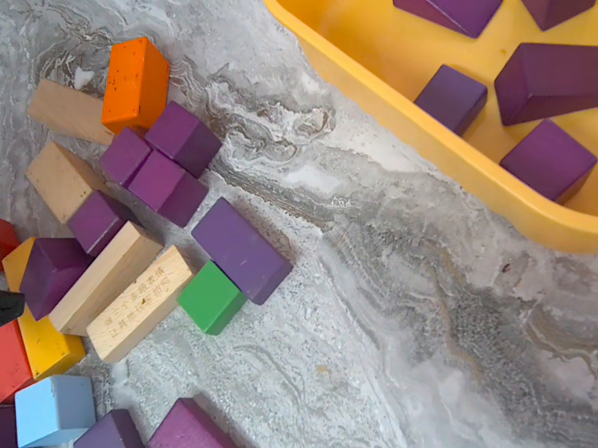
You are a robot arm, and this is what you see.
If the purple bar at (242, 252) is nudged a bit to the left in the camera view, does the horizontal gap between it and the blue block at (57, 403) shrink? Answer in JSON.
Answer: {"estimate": "yes"}
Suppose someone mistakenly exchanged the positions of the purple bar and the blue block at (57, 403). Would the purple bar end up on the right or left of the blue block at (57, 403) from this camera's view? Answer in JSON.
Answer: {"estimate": "left"}
